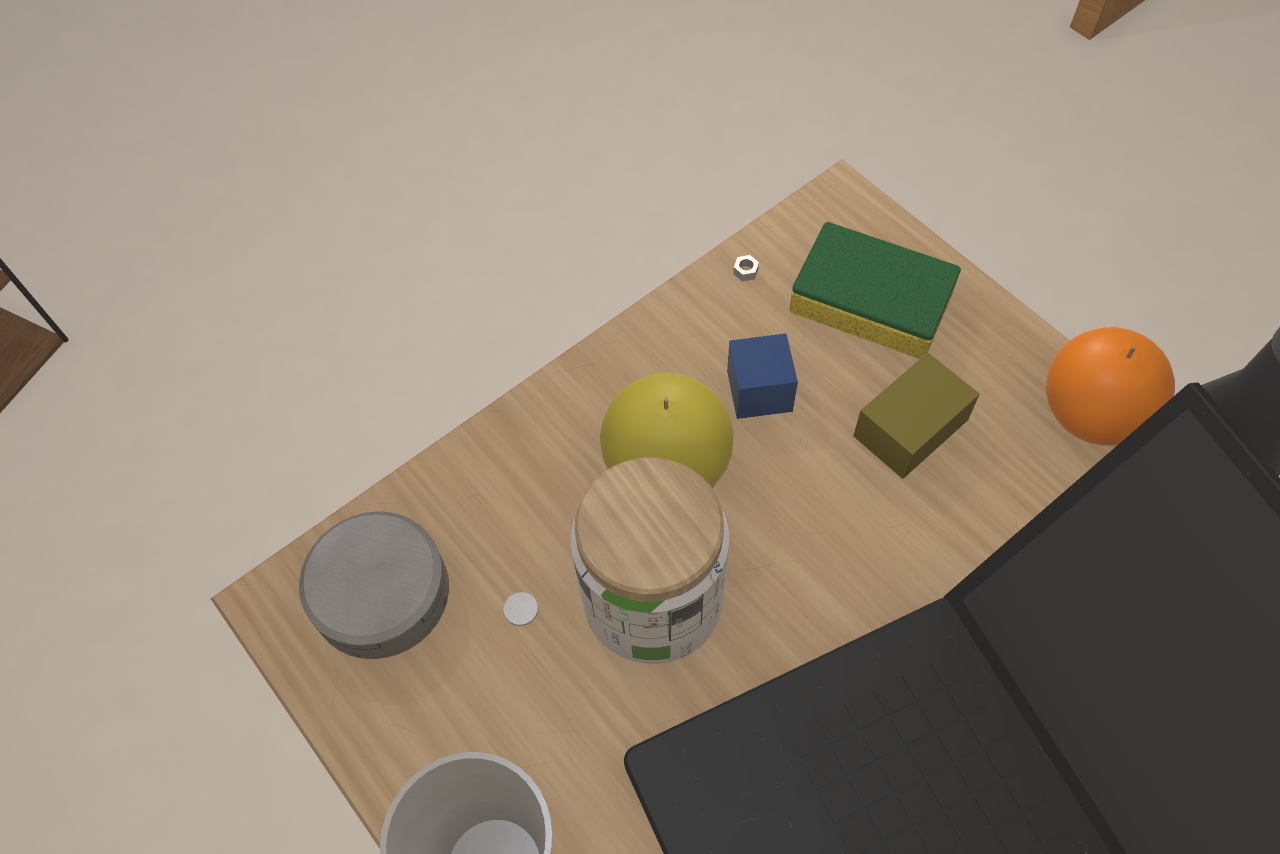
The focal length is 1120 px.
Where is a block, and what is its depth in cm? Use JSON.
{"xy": [761, 376], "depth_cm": 72.2}
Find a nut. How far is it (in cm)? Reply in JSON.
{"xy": [748, 263], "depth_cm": 81.0}
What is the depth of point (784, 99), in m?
2.17
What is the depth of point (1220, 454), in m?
0.53
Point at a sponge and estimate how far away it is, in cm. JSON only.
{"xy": [874, 289], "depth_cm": 76.3}
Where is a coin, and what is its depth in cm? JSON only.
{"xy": [520, 609], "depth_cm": 68.7}
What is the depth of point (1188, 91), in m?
2.15
